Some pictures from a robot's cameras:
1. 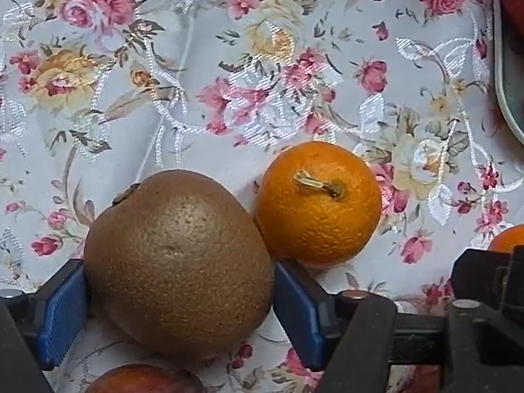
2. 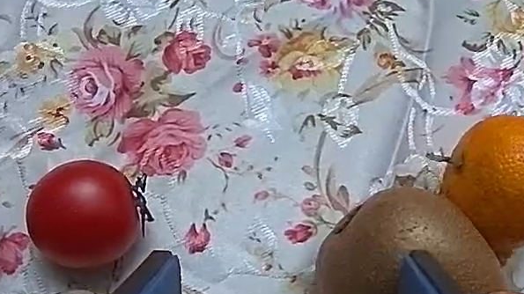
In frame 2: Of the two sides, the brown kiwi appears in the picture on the right.
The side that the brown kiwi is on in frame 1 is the left.
